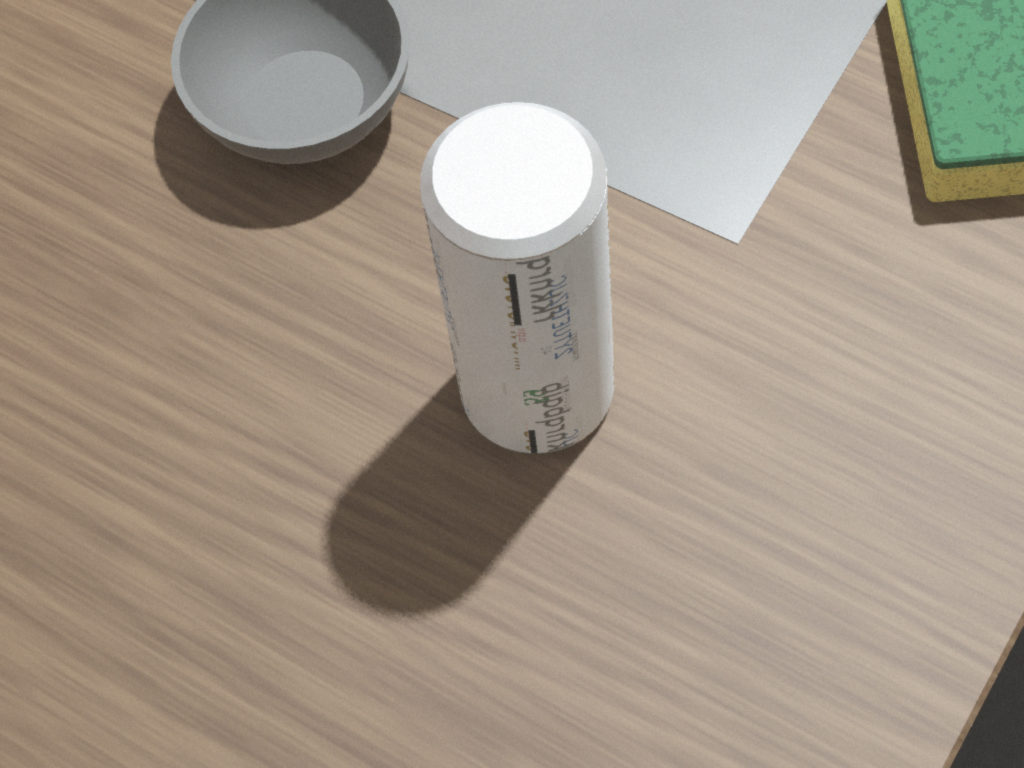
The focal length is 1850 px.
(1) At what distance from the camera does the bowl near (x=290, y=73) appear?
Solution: 70.4 centimetres.
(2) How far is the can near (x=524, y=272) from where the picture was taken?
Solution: 51.9 centimetres.
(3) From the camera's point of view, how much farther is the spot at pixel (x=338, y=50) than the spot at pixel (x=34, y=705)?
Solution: 10.7 centimetres.
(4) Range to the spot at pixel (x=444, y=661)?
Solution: 59.6 centimetres.
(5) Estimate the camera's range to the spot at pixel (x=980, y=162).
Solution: 64.1 centimetres.
